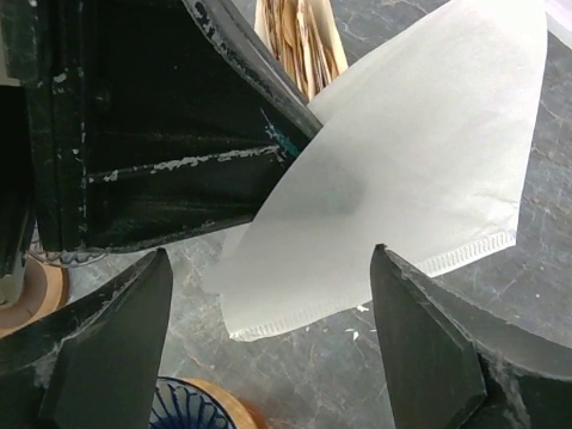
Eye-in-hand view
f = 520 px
Compute the depth of point (291, 50) in camera coordinates.
Approx. 43.3 cm.

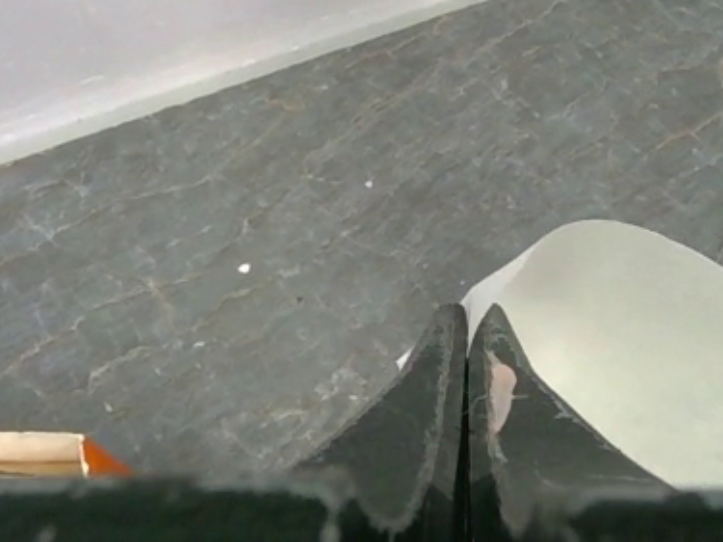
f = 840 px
Compute the depth of point (590, 130) in camera coordinates.
Approx. 56.5 cm.

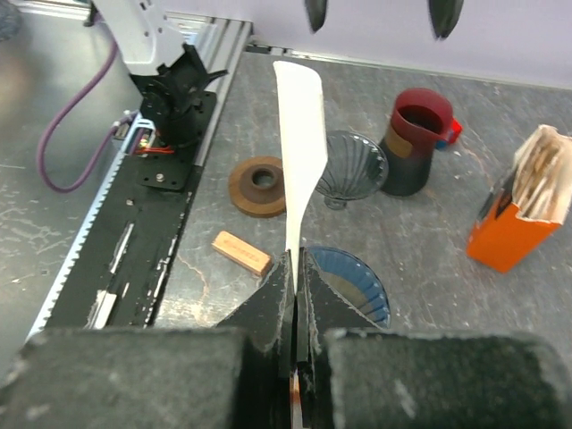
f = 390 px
Compute the depth of point (508, 201) in camera coordinates.
Approx. 41.0 cm.

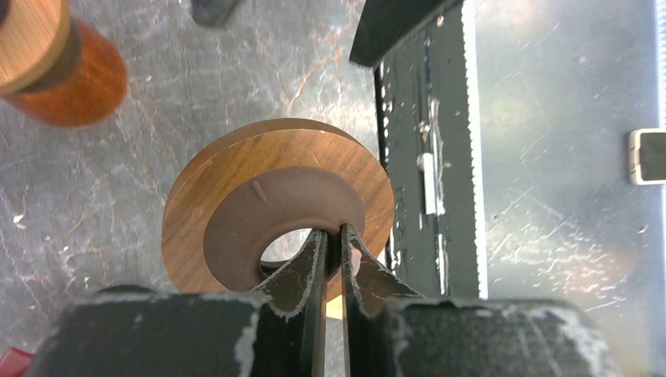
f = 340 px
Compute the depth of point (31, 299) in camera coordinates.
Approx. 28.4 cm.

